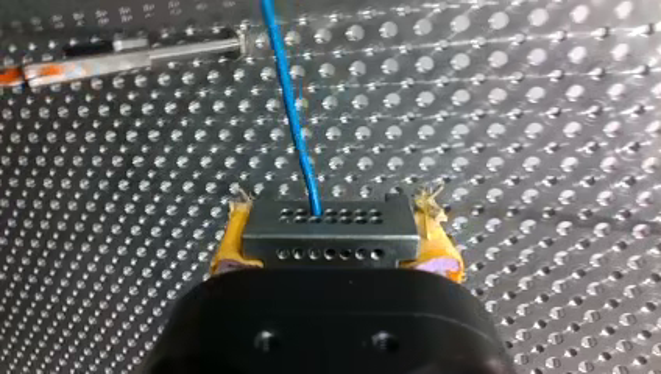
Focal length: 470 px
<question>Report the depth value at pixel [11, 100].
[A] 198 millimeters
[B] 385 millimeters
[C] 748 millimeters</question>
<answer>[B]</answer>
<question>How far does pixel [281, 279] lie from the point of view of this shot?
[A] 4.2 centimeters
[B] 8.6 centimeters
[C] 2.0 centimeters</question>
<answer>[B]</answer>
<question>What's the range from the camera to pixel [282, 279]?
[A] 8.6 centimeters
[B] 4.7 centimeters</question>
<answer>[A]</answer>
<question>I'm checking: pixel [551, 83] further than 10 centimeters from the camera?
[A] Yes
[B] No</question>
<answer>[A]</answer>
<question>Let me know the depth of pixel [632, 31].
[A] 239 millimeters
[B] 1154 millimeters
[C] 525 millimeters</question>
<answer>[A]</answer>
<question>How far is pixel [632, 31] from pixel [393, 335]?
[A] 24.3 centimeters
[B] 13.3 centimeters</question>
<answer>[A]</answer>
